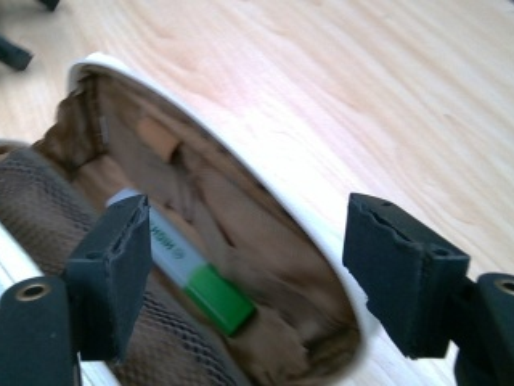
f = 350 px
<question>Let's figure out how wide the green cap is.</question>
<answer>2.3 centimetres or so.</answer>
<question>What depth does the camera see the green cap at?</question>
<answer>21.6 centimetres from the camera.</answer>
